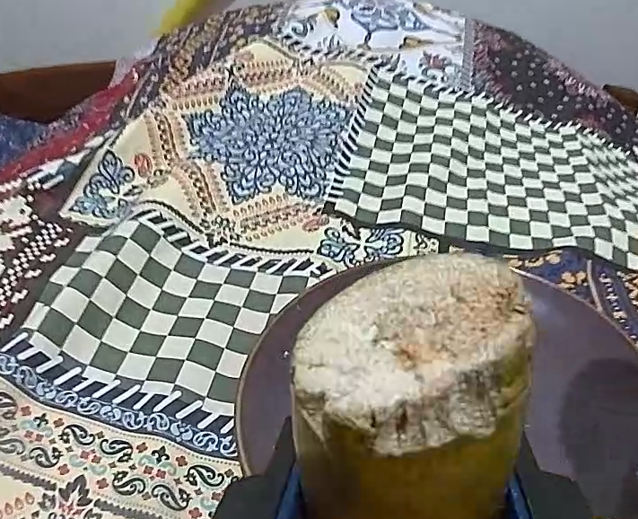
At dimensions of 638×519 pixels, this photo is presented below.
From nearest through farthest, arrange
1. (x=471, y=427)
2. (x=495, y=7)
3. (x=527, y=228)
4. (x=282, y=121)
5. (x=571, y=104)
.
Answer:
(x=471, y=427)
(x=527, y=228)
(x=282, y=121)
(x=571, y=104)
(x=495, y=7)

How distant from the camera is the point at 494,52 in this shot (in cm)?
53.3

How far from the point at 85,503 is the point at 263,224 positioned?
19.9 cm

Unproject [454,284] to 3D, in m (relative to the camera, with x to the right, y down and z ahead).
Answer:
(0.022, 0.004, 0.088)

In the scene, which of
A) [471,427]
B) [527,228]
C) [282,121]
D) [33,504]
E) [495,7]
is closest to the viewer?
[471,427]

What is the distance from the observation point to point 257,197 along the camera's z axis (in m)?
0.350

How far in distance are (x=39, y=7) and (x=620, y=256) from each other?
1.464 m

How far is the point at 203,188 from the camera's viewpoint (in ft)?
1.105

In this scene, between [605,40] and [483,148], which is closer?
[483,148]

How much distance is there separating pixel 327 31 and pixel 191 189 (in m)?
0.250

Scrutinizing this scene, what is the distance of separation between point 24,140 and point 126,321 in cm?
63.1

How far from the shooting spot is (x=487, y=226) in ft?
1.148

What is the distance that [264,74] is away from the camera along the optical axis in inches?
17.46

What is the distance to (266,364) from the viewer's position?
0.238 metres

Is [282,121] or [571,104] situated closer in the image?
[282,121]

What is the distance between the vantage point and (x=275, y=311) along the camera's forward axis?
0.916ft

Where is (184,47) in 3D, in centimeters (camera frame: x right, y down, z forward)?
(-15.1, -22.9, 55.8)

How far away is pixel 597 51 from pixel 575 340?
4.731ft

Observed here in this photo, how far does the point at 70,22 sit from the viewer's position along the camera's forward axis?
4.128 feet

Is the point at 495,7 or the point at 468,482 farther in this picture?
the point at 495,7

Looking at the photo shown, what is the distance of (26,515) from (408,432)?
177mm

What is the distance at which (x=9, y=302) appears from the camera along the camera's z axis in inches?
10.12

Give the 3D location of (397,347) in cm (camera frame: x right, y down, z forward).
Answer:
(1.2, 1.3, 8.1)
